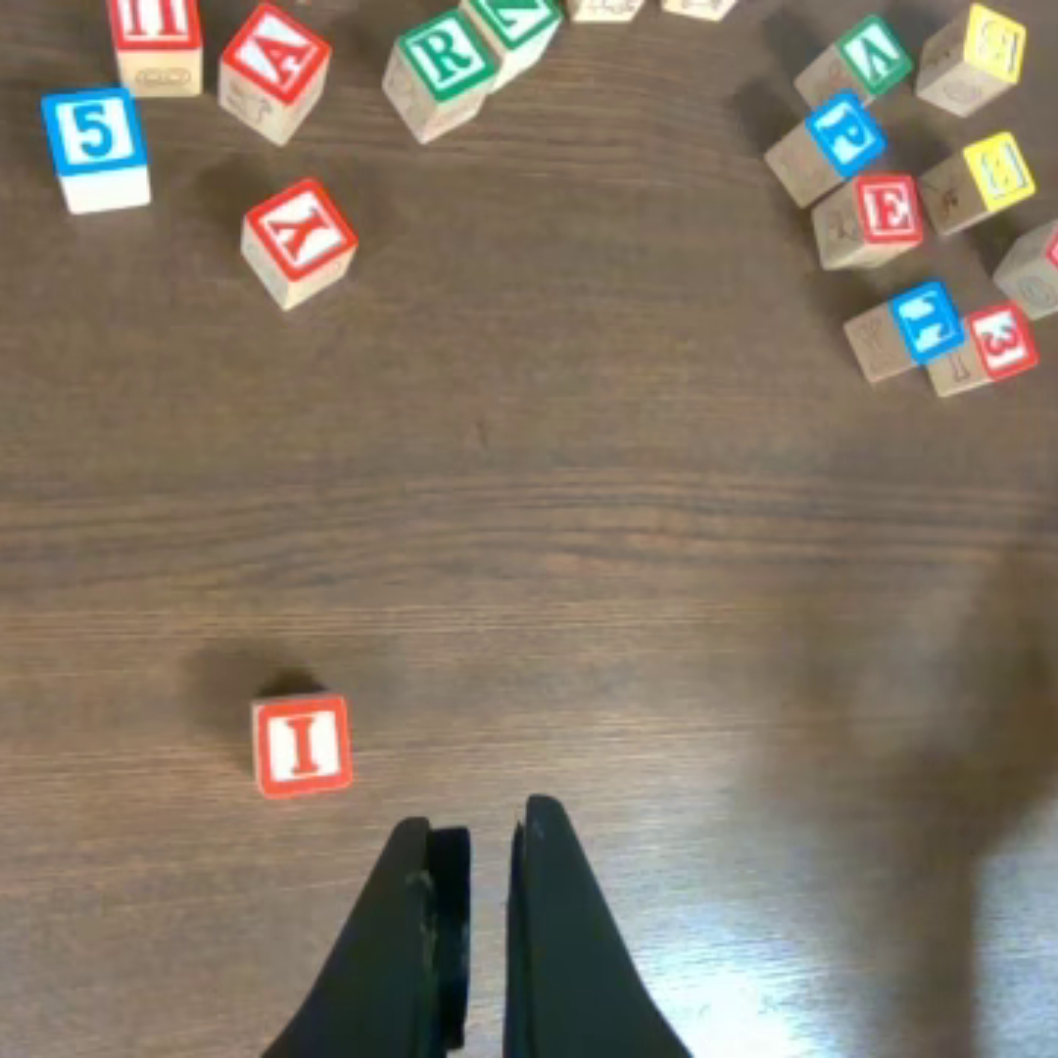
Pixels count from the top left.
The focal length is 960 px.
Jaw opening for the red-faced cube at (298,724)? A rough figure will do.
~31 mm

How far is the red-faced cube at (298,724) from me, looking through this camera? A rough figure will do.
~323 mm

